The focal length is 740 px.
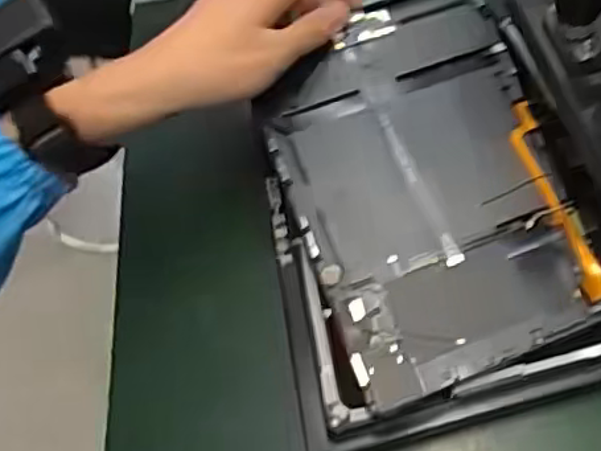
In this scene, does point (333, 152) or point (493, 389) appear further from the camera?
point (333, 152)

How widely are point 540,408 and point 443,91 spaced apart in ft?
0.614

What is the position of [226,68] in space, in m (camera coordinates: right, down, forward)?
(-0.038, -0.085, 0.408)

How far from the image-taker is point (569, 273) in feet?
1.155

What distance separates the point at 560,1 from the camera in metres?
0.335

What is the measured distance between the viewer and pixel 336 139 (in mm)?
422

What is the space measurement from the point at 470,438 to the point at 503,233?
103 mm

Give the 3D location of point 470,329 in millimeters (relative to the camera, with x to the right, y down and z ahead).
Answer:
(82, 50, 347)

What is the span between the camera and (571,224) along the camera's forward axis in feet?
1.193

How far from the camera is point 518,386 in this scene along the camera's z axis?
336 mm

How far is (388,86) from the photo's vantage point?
1.404 ft

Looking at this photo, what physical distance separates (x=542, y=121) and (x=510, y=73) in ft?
0.120

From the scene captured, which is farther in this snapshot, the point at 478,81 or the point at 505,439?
the point at 478,81

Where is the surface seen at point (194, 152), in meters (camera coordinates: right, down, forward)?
(-0.063, -0.046, 0.478)

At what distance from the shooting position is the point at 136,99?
0.417 metres

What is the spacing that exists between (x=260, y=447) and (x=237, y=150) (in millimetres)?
177

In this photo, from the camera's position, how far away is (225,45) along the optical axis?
40.0 cm

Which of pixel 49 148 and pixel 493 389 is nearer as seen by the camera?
pixel 493 389

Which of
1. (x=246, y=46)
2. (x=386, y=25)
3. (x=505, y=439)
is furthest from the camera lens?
(x=386, y=25)

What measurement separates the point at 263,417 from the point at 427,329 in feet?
0.400

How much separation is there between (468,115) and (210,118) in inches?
6.30

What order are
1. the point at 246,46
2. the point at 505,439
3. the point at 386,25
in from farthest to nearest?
1. the point at 386,25
2. the point at 246,46
3. the point at 505,439

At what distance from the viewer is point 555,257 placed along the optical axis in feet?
1.172
